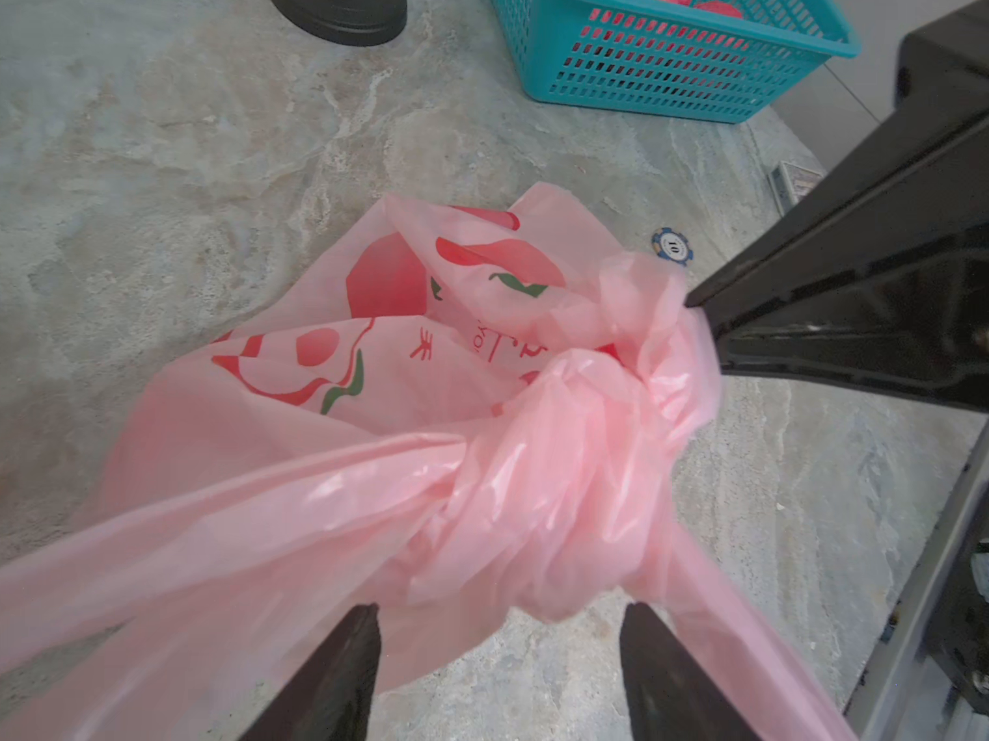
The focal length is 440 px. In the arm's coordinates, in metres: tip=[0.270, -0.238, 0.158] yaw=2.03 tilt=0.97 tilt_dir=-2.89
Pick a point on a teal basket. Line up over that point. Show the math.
Teal basket: at (609, 49)
Spot straight below the gripper: (421, 605)
Gap right in the picture ~ 0.112 m
Gap up in the picture ~ 0.382 m
Picture right, in the arm's axes = (cos(yaw), sin(yaw)) = (cos(2.03), sin(2.03)) = (-0.443, 0.896)
Picture up, in the arm's axes = (-sin(yaw), cos(yaw)) = (-0.896, -0.443)
Move = gap right * picture right + gap up * picture up = 0.112 * (-0.443, 0.896) + 0.382 * (-0.896, -0.443) = (-0.392, -0.069) m
Goal = tip + move = (0.270, -0.238) + (-0.392, -0.069) = (-0.122, -0.307) m
Length of the move = sqrt((-0.392)**2 + (-0.069)**2) = 0.398 m
Lined up before the move (within 0.02 m)? 0.398 >= 0.02, so no
